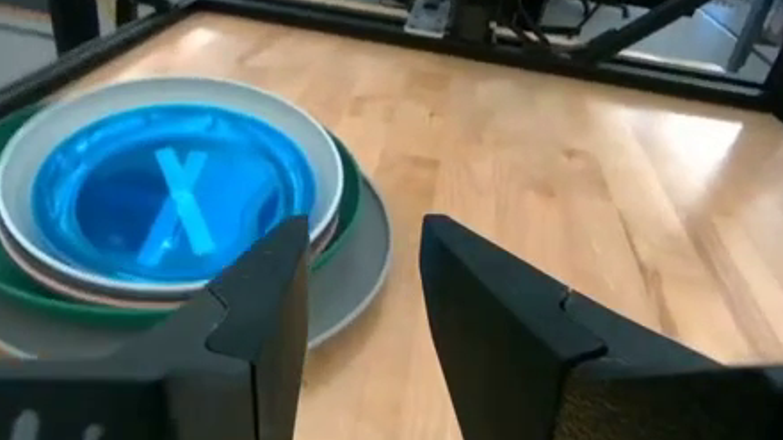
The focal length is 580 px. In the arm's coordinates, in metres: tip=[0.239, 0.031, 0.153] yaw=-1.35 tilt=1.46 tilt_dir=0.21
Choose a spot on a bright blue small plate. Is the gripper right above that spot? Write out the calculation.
Bright blue small plate: at (168, 202)
Going straight down, the gripper lands: below the picture
Offset right in the picture ~ -0.082 m
Offset up in the picture ~ 0.197 m
Picture right, in the arm's axes = (cos(yaw), sin(yaw)) = (cos(-1.35), sin(-1.35)) = (0.219, -0.976)
Picture up, in the arm's axes = (-sin(yaw), cos(yaw)) = (0.976, 0.219)
Move = offset right * picture right + offset up * picture up = -0.082 * (0.219, -0.976) + 0.197 * (0.976, 0.219) = (0.174, 0.123) m
Goal = tip + move = (0.239, 0.031) + (0.174, 0.123) = (0.413, 0.154) m
Length of the move = sqrt(0.174**2 + 0.123**2) = 0.213 m
Lined up (within 0.02 m)? 0.213 >= 0.02, so no
